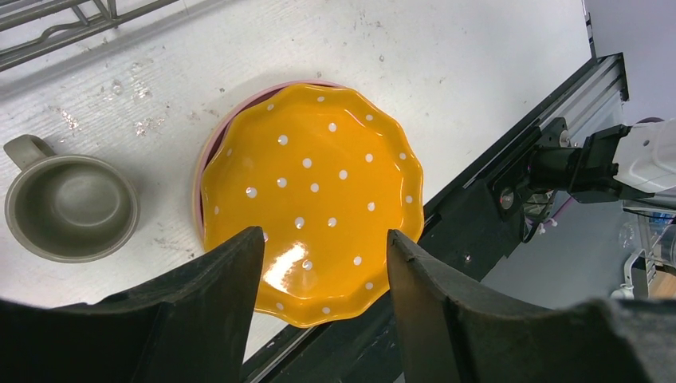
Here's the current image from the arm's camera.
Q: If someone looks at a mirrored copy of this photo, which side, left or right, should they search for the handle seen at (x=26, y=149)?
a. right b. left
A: a
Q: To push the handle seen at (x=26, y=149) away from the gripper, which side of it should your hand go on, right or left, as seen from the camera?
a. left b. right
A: b
